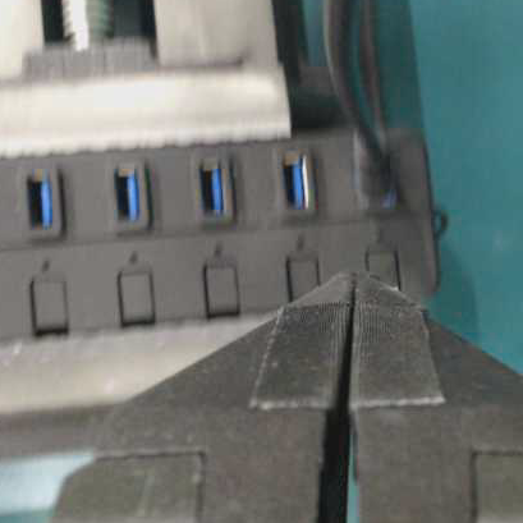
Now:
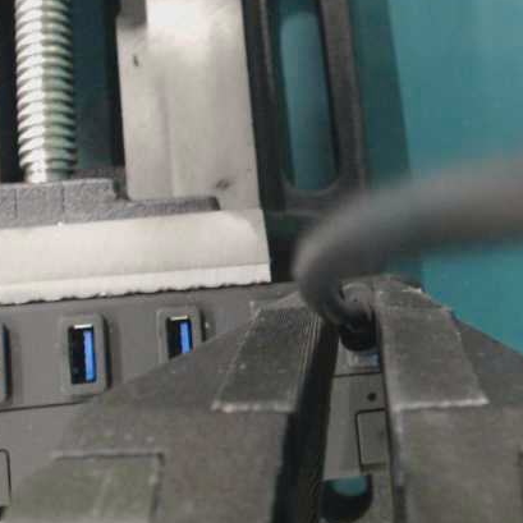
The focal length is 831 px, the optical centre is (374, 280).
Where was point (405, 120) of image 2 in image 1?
[413, 2]
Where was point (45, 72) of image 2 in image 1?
out of view
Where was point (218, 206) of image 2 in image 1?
[242, 71]
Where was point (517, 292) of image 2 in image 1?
[513, 163]
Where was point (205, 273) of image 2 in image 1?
[232, 129]
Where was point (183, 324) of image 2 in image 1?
[214, 173]
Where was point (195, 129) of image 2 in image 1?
[219, 4]
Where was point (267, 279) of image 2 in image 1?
[288, 136]
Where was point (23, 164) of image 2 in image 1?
[67, 34]
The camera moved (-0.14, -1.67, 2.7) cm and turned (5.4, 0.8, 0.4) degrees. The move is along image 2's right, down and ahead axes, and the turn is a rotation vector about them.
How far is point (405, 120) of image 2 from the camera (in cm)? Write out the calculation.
In image 1: (413, 2)
Lens distortion: small
Without the rotation = (413, 2) rotated by (-5.4, -0.8, -0.4) degrees = (399, 87)
Disparity in y = 87 − 120 = -33 px
Pixels from centre = 87 − 280 = -193 px
Depth = (focal length × move down − pixels from centre × move ahead) / disparity = (831 × (-1.67) − (-193) × 2.7) / (-33) = (-1387.77 − (-521.1)) / (-33) = -866.67 / (-33) = 26.3 cm
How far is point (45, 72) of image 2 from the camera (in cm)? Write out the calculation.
In image 1: out of view, so can't triangulate
Estimated depth ≈ 20.2 cm
